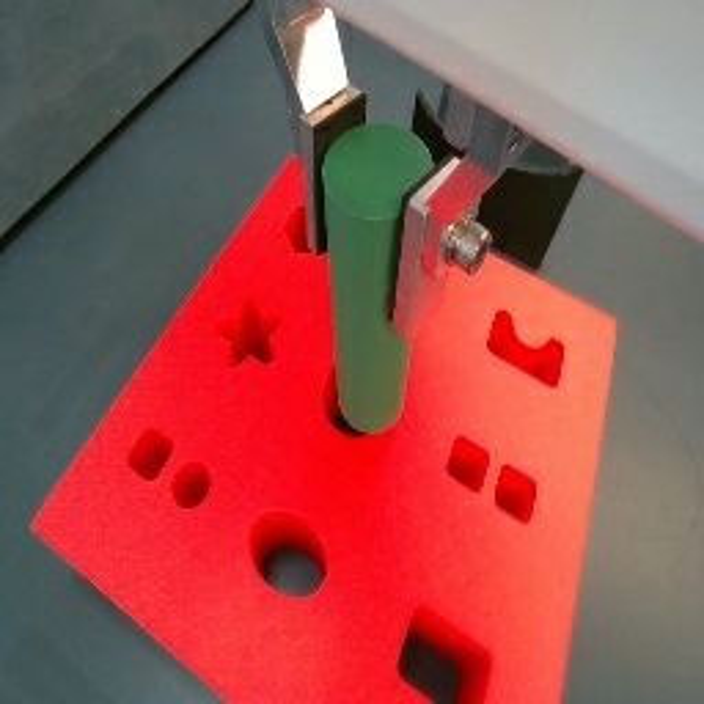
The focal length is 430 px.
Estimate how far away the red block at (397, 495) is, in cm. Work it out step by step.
Physical size ≈ 22.5 cm
Opposite edges: (142, 368), (575, 585)
Size in pixels = √((575 - 142)² + (585 - 368)²) = 484 px
Distance = focal length · physical size / size in pixels = 430 · 22.5 / 484 = 20.0 cm
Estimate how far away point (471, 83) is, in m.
0.071
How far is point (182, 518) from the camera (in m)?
0.196
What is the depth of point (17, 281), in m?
0.309
